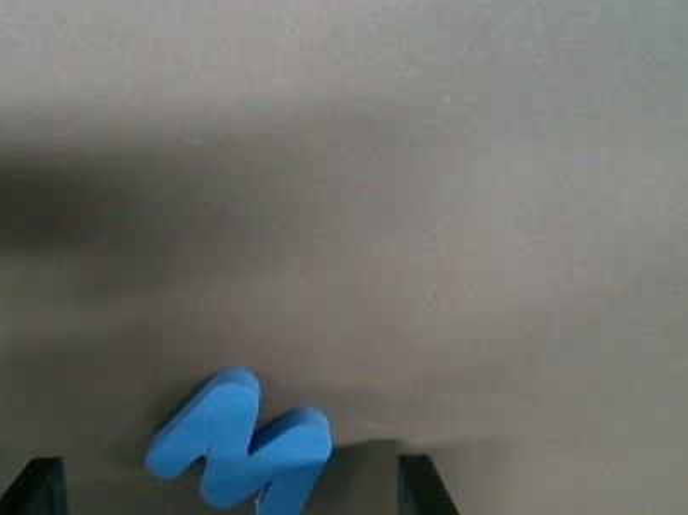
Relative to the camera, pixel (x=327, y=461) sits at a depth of 0.158 metres.
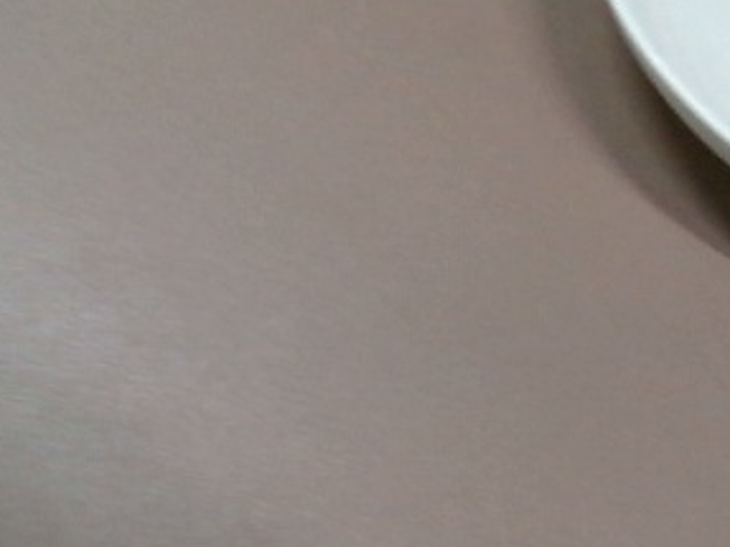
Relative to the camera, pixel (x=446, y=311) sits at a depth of 0.205 metres.
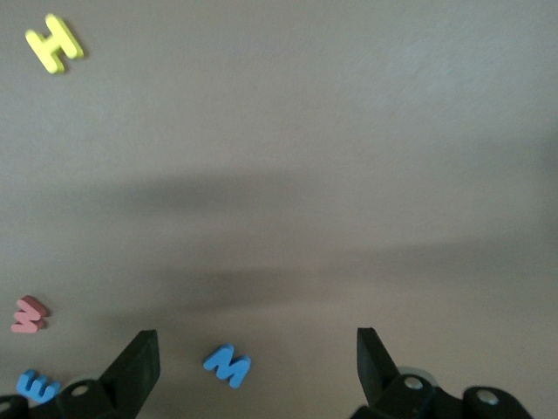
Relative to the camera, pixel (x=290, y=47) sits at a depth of 0.250 metres.
